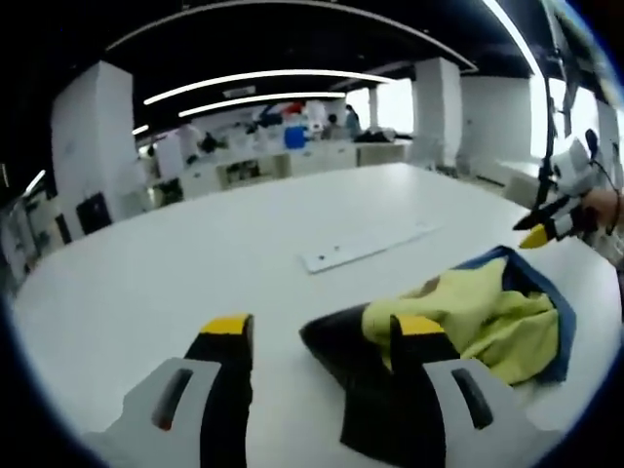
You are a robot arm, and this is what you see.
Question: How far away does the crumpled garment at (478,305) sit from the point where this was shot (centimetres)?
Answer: approximately 13.3 cm

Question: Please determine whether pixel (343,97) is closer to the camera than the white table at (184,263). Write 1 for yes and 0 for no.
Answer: 0

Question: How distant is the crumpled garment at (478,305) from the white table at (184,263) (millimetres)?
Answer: approximately 446 mm

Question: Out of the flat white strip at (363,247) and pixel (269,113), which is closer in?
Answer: the flat white strip at (363,247)

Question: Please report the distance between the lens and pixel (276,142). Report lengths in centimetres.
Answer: approximately 207.3 cm

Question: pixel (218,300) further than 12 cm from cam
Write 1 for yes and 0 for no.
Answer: 1

